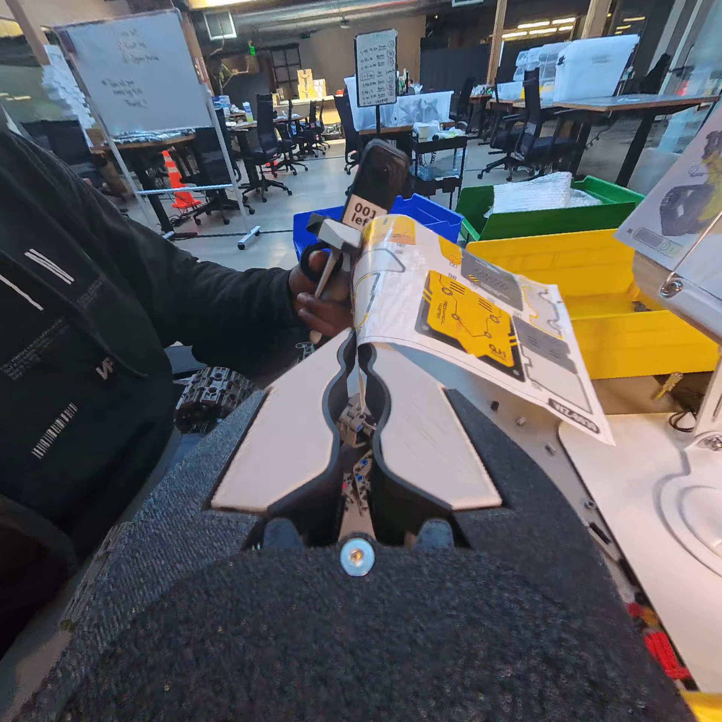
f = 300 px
### Which is nearer in depth, pixel (x=456, y=178) or pixel (x=654, y=222)? Reply in plain English.
Pixel (x=654, y=222) is in front.

### How far away from the viewer does pixel (x=706, y=61) sit (metres)? Reply in plain English.
It's roughly 3.79 meters from the lens.

### Report the depth value at pixel (x=578, y=97). Answer in metres. Reply in plain English.
3.04 meters from the camera.

